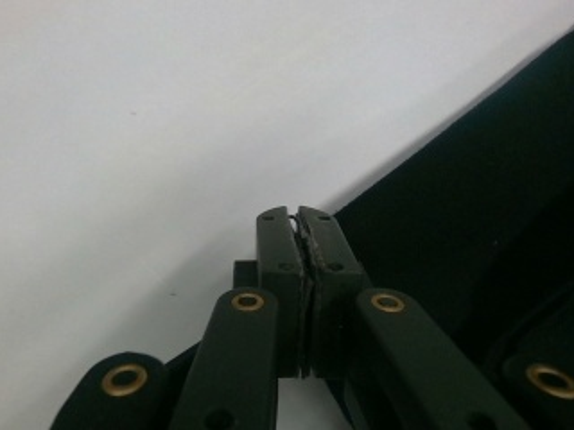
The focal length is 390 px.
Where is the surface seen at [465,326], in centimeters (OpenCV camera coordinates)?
(5.4, 3.4, 12.1)

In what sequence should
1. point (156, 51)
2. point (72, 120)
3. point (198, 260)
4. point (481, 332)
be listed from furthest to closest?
1. point (156, 51)
2. point (72, 120)
3. point (198, 260)
4. point (481, 332)

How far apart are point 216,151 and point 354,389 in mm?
115

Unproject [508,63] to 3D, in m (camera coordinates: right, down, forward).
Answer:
(0.107, -0.074, 0.197)

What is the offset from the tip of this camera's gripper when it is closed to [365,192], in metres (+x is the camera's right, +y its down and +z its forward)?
(0.030, -0.017, 0.045)

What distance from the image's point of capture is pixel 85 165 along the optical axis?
15.7 cm

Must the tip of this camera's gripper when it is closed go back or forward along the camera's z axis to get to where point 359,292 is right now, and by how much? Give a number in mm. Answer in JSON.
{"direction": "back", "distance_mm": 33}

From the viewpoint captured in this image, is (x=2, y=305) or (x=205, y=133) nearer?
(x=2, y=305)

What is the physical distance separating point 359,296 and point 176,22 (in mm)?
180

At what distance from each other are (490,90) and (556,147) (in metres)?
0.039

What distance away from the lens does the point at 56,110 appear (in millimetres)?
168

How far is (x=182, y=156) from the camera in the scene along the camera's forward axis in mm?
162

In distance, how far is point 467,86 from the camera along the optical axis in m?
0.188

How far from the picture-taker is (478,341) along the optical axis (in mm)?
118

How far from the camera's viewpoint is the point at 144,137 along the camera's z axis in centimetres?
16.5

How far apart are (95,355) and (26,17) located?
17.8 centimetres

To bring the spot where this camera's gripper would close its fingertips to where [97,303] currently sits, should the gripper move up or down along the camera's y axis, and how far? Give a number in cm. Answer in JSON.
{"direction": "down", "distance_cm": 2.4}

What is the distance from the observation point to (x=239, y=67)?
0.607ft

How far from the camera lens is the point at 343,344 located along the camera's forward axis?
8.2 centimetres

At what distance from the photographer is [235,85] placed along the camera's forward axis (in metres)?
0.180

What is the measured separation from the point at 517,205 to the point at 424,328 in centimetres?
11.3

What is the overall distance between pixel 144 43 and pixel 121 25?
19 mm

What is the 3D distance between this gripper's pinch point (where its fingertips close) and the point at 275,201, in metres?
0.045

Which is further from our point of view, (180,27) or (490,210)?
(180,27)

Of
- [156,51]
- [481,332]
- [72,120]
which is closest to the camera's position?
[481,332]

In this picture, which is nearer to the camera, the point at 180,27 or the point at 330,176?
the point at 330,176

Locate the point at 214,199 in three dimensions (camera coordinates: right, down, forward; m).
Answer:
(-0.029, -0.006, 0.155)
